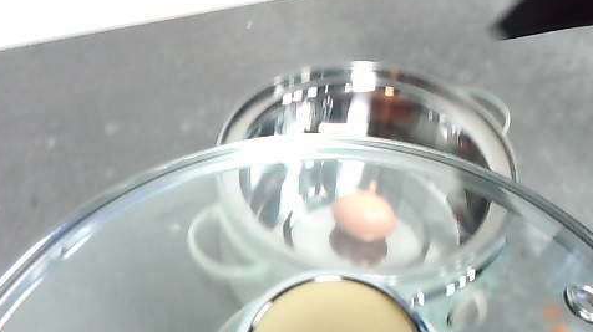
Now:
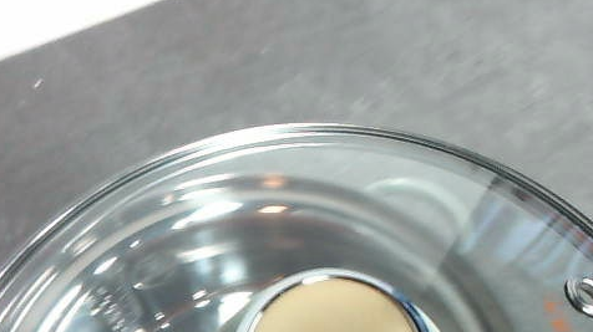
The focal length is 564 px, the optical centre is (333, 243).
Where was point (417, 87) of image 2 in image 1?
[515, 70]
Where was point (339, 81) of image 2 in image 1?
[457, 57]
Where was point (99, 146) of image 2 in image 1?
[282, 68]
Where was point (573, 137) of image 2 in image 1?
out of view
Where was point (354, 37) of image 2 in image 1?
[476, 31]
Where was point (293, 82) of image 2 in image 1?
[422, 52]
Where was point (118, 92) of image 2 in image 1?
[301, 39]
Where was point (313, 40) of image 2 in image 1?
[444, 28]
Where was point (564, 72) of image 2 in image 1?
out of view
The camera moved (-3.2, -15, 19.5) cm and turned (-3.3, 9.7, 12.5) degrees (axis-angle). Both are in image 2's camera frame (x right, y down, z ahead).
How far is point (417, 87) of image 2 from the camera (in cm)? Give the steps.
Match in image 1: (515, 70)
Lens distortion: small
With the camera's turn undone = (515, 70) rotated by (3.3, -9.7, -12.5) degrees = (373, 16)
Disparity in y = 16 - 87 = -71 px
Pixels from centre = 16 - 243 = -227 px
Depth = (focal length * move down - pixels from centre * move ahead) / disparity = (564 * (-15) - (-227) * 19.5) / (-71) = (-8460 - (-4426.5)) / (-71) = -4033.5 / (-71) = 56.8 cm
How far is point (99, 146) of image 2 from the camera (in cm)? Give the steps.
Match in image 1: (282, 68)
Lens distortion: small
With the camera's turn undone = (282, 68) rotated by (3.3, -9.7, -12.5) degrees = (139, 52)
Disparity in y = 52 - 146 = -94 px
Pixels from centre = 52 - 243 = -191 px
Depth = (focal length * move down - pixels from centre * move ahead) / disparity = (564 * (-15) - (-191) * 19.5) / (-94) = (-8460 - (-3724.5)) / (-94) = -4735.5 / (-94) = 50.4 cm
